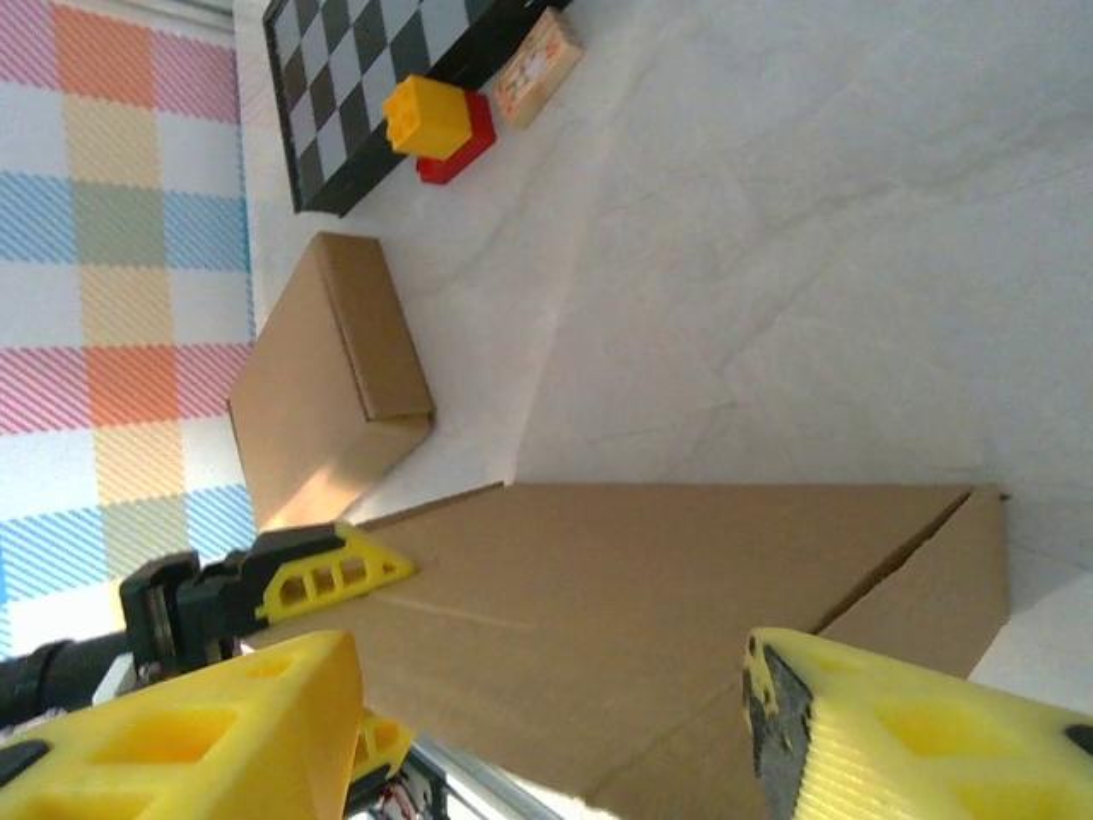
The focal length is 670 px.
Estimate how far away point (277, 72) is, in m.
0.566
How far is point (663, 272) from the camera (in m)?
0.340
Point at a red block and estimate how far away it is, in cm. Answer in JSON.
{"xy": [438, 171], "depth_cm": 45.2}
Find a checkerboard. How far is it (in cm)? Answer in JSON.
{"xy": [339, 52], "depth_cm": 48.5}
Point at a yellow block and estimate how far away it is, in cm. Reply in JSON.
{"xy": [427, 111], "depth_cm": 39.5}
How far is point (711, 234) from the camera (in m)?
0.318
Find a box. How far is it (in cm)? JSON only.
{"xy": [328, 402], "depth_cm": 51.4}
